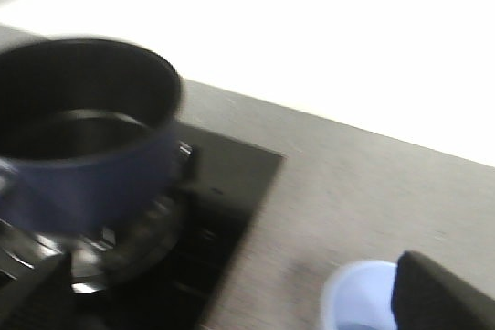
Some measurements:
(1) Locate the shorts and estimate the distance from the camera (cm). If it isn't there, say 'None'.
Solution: None
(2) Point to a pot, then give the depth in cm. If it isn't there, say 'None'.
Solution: (65,136), 40 centimeters
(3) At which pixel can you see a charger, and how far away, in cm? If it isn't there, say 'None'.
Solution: None
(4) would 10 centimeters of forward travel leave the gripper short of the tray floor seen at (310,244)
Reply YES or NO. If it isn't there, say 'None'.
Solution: None
